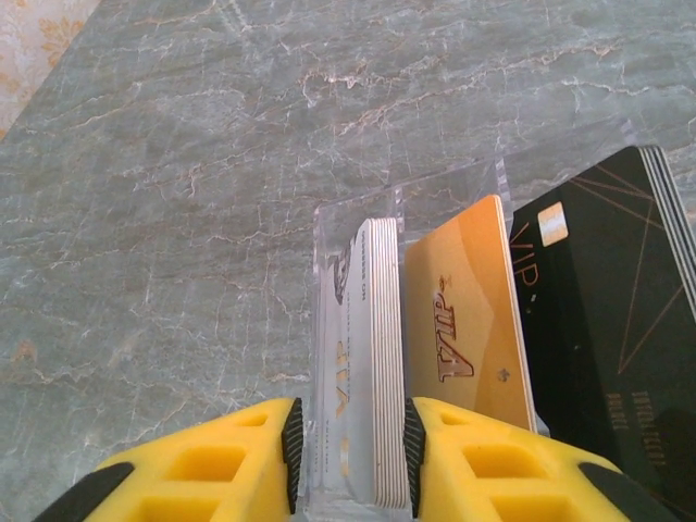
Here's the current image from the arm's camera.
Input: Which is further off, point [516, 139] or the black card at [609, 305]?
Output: point [516, 139]
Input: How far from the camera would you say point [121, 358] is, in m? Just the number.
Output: 0.221
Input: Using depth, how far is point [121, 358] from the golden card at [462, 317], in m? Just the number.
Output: 0.184
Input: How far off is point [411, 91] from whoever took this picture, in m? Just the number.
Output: 0.224
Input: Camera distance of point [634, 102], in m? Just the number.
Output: 0.182
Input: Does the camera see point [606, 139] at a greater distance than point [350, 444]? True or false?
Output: True.
